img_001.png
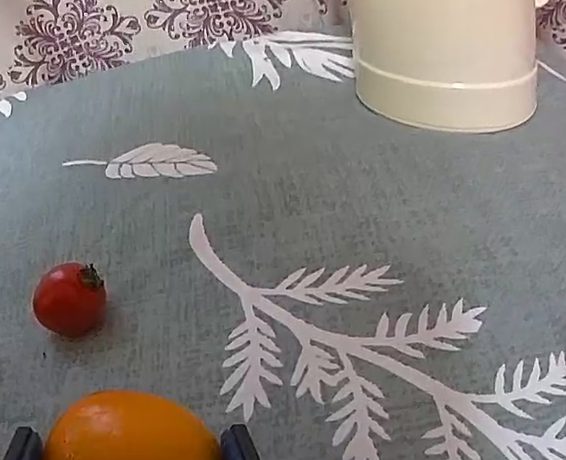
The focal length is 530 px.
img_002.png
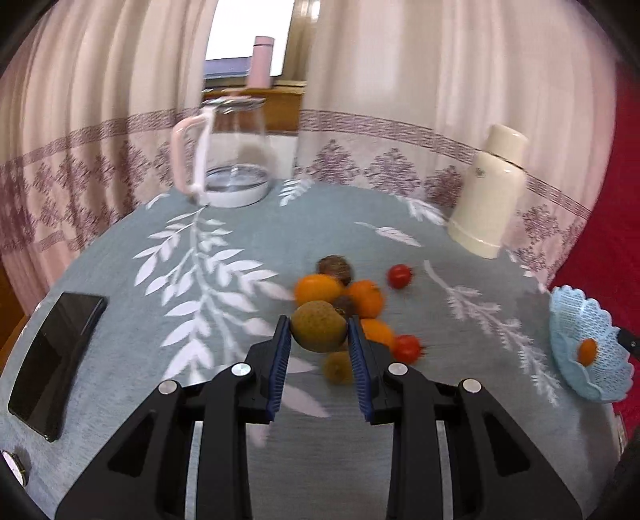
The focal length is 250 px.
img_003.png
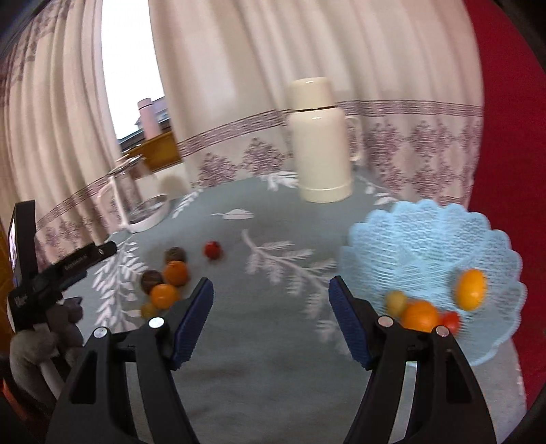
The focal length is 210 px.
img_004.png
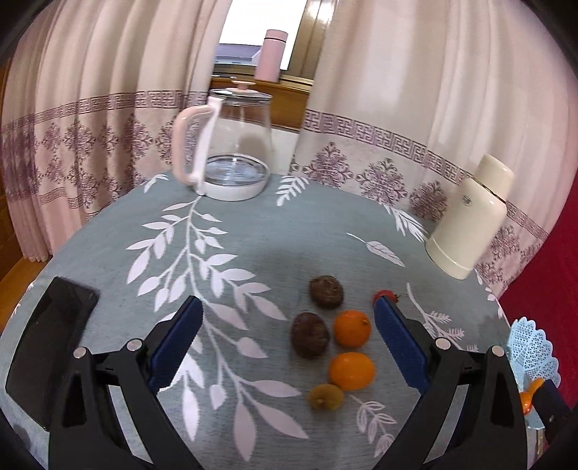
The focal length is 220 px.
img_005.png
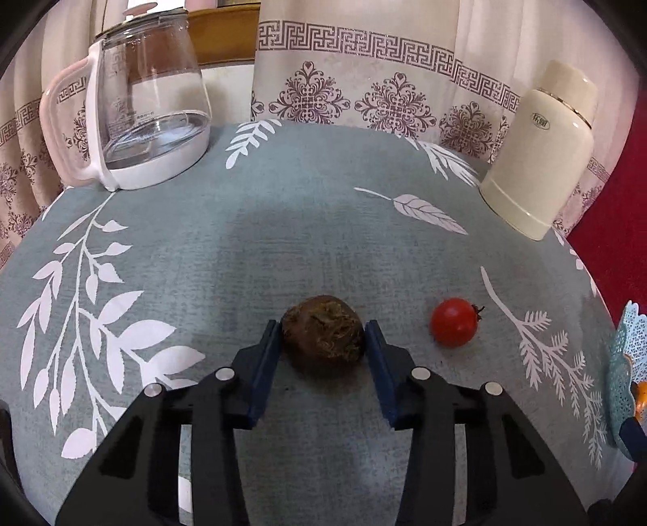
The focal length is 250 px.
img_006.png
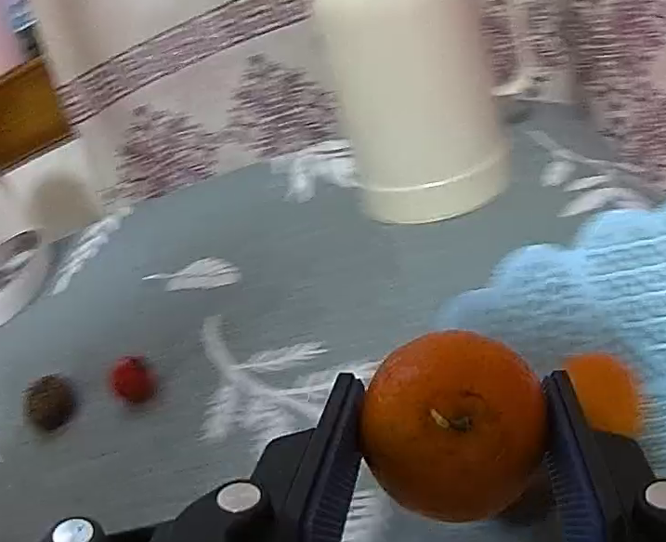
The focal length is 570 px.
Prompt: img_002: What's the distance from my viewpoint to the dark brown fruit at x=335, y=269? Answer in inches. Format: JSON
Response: {"estimate_in": 10.3}

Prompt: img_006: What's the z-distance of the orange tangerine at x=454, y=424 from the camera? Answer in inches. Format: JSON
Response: {"estimate_in": 3.9}

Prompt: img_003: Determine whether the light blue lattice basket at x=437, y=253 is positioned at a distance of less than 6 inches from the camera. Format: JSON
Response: {"estimate": false}

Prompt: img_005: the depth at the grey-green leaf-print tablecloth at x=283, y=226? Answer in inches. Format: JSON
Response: {"estimate_in": 7.1}

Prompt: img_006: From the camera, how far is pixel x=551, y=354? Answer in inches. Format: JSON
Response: {"estimate_in": 9.1}

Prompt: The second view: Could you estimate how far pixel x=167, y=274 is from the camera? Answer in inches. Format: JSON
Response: {"estimate_in": 9.3}

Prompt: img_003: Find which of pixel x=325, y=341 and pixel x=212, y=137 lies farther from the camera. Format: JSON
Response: {"estimate": "pixel x=212, y=137"}

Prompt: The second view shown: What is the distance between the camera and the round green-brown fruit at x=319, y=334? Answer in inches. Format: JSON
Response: {"estimate_in": 4.4}

